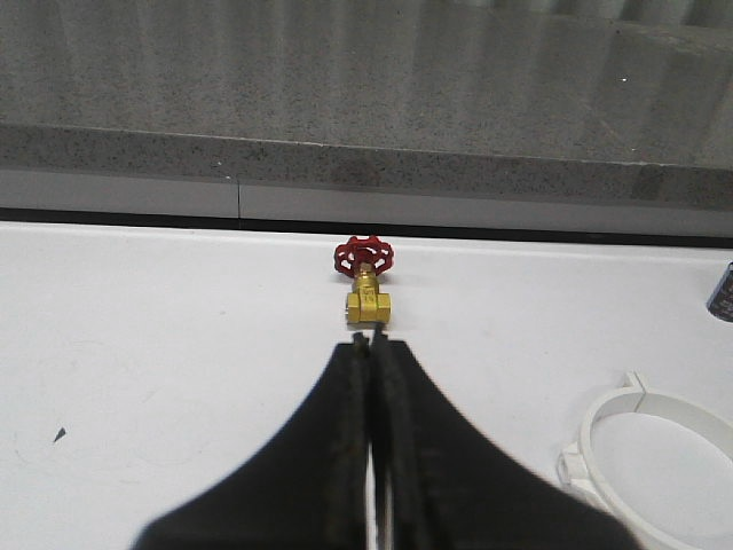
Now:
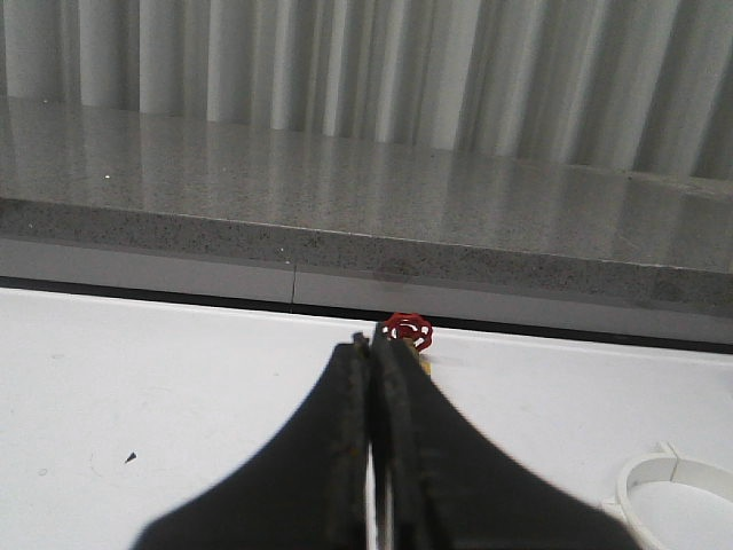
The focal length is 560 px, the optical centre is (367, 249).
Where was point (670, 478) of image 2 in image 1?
[634, 409]
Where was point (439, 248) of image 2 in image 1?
[399, 155]
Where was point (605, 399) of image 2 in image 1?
[573, 315]
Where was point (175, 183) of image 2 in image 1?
[87, 77]
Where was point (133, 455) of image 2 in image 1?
[62, 432]
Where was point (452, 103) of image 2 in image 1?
out of view
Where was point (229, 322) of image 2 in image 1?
[168, 247]
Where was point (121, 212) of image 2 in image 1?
[20, 128]
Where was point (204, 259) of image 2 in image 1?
[130, 176]
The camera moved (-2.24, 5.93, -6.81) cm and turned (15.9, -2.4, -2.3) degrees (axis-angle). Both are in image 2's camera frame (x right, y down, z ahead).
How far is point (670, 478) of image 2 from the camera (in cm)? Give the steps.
Match in image 1: (634, 409)
Lens distortion: small
Without the rotation = (634, 409) rotated by (-15.9, 2.4, 2.3) degrees = (692, 617)
Parallax in y = 617 - 478 = 139 px
Pixels from centre = 617 - 249 = 368 px
Depth = (focal length * move down - pixels from centre * move ahead) / parallax = (560 * 5.93 - 368 * (-6.81)) / 139 = (3320.8 - (-2506.08)) / 139 = 5826.88 / 139 = 41.9 cm
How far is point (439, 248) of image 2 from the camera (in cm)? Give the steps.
Match in image 1: (399, 155)
Lens distortion: small
Without the rotation = (399, 155) rotated by (-15.9, 2.4, 2.3) degrees = (423, 313)
Parallax in y = 313 - 248 = 65 px
Pixels from centre = 313 - 249 = 64 px
Depth = (focal length * move down - pixels from centre * move ahead) / parallax = (560 * 5.93 - 64 * (-6.81)) / 65 = (3320.8 - (-435.84)) / 65 = 3756.64 / 65 = 57.8 cm
